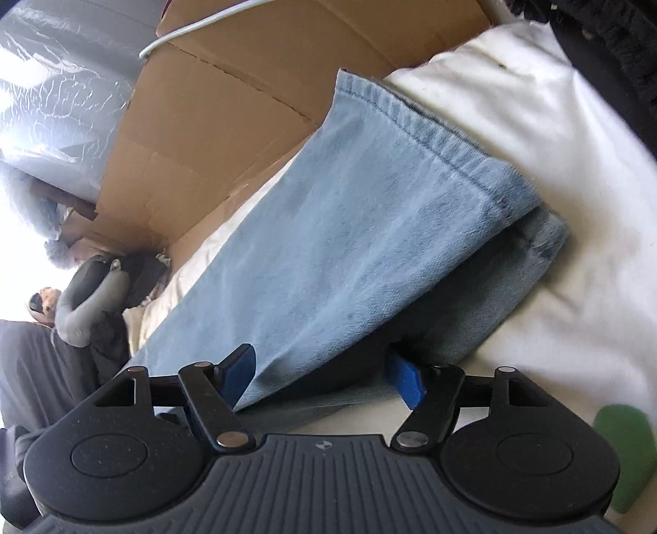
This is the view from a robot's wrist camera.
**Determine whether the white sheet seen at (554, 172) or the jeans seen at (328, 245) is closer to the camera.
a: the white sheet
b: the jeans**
a

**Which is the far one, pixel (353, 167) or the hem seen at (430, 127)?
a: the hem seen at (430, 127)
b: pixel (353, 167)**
b

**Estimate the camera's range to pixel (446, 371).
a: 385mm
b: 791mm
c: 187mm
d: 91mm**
d

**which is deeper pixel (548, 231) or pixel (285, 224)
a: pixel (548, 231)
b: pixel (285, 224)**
b

